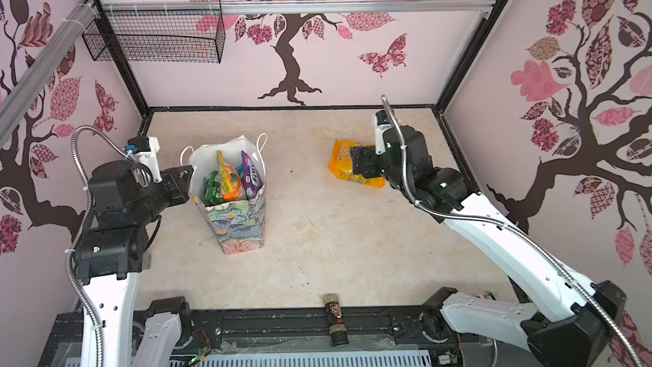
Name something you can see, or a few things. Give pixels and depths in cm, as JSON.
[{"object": "small brown black bottle", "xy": [333, 306], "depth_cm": 75.7}, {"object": "black wire basket", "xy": [134, 26], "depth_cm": 95.6}]
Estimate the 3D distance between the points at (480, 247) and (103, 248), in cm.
55.9
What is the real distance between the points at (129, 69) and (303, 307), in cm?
93.6
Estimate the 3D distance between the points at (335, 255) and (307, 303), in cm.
15.0
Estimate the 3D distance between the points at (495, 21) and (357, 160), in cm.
70.4
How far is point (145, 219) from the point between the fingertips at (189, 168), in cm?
17.4
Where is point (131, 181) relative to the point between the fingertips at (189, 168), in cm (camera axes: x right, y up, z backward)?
-3.4, -0.1, 19.2
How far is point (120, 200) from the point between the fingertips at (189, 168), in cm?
22.3
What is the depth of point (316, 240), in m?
0.90
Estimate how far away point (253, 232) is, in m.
0.80
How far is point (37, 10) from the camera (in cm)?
72.1
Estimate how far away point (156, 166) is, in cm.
58.1
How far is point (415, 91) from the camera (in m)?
1.26
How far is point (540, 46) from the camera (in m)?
0.81
